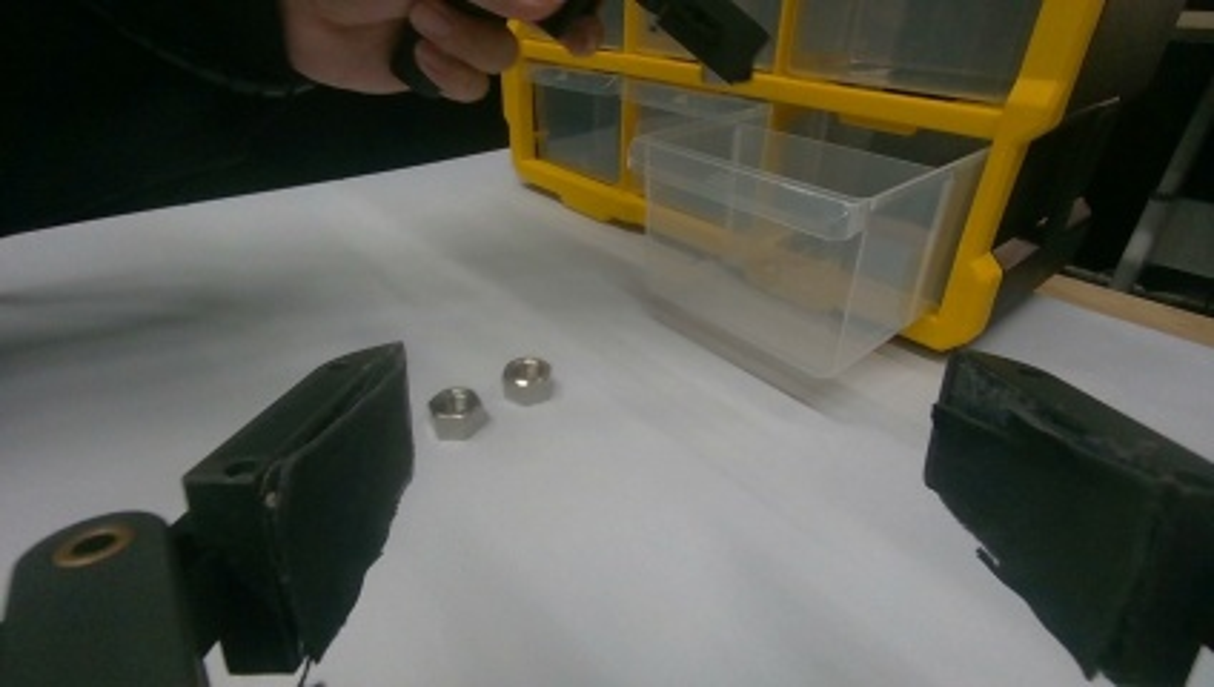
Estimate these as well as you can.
The direction the yellow parts organizer @ (983, 98) must move sideways to be horizontally centred in the image is left.
From the camera's view, relative to the nut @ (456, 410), the yellow parts organizer @ (983, 98) is on the right.
In this shot, the vertical image direction of the nut with respect to the yellow parts organizer @ (983, 98) is down.
